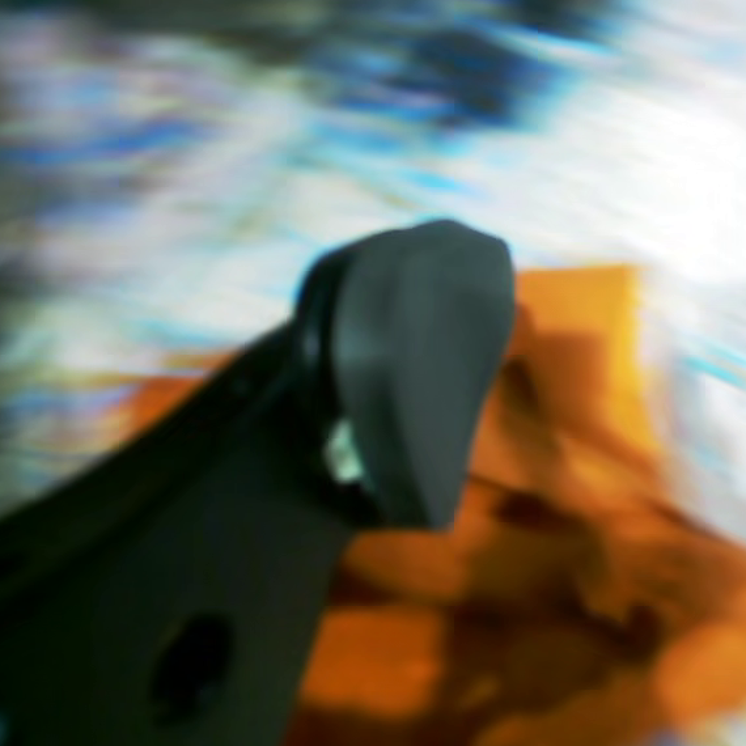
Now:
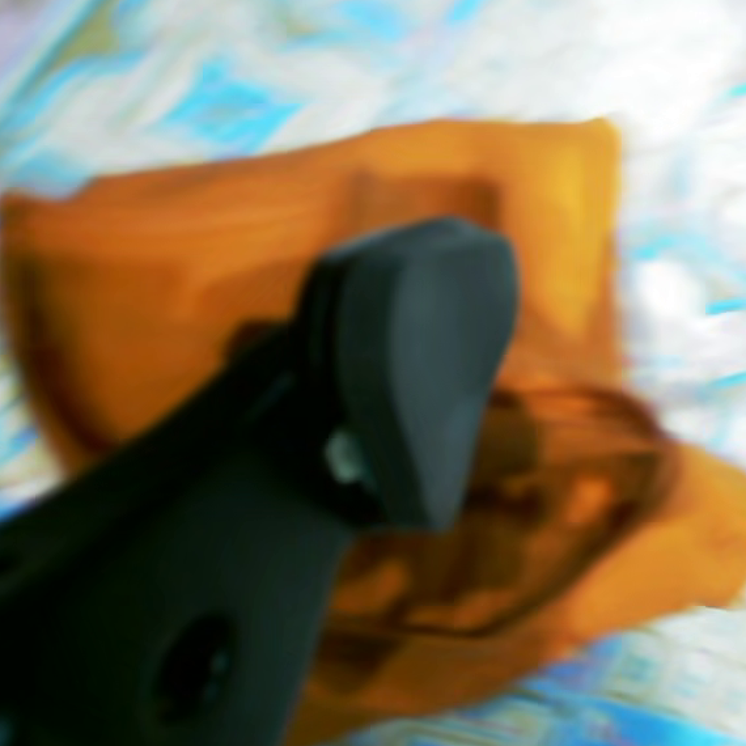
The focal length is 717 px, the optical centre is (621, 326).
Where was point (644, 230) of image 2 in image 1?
[716, 359]
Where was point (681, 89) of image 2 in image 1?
[741, 227]
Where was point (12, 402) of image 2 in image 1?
hidden
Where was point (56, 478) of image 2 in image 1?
hidden
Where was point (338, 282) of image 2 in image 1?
on the gripper
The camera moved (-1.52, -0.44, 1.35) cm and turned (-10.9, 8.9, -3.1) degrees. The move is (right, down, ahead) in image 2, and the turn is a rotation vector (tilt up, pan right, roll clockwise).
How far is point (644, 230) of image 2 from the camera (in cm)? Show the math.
Same point in image 1: (716, 359)
Lens distortion: small
With the camera's turn undone = (716, 359) rotated by (10.9, -8.9, 3.1) degrees = (606, 224)
Parallax in x = 606 - 644 = -38 px
Pixels from centre = 606 - 621 = -15 px
Depth = (focal length * move right - pixels from centre * move ahead) / parallax = (717 * (-1.52) - (-15) * 1.35) / (-38) = (-1089.84 - (-20.25)) / (-38) = -1069.59 / (-38) = 28.1 cm
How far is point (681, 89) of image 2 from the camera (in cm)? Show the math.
Same point in image 1: (741, 227)
Lens distortion: small
With the camera's turn undone = (741, 227) rotated by (10.9, -8.9, 3.1) degrees = (640, 89)
Parallax in x = 640 - 681 = -41 px
Pixels from centre = 640 - 621 = 19 px
Depth = (focal length * move right - pixels from centre * move ahead) / parallax = (717 * (-1.52) - 19 * 1.35) / (-41) = (-1089.84 - 25.65) / (-41) = -1115.49 / (-41) = 27.2 cm
